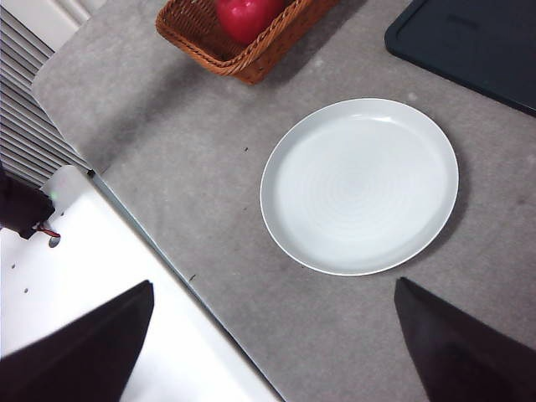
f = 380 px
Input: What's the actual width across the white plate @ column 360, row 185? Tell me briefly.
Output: Roughly 0.186m.
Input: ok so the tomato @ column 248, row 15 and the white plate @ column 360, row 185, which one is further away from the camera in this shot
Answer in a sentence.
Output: It would be the tomato.
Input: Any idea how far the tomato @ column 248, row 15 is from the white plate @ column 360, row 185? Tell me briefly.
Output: Looks like 0.248m.
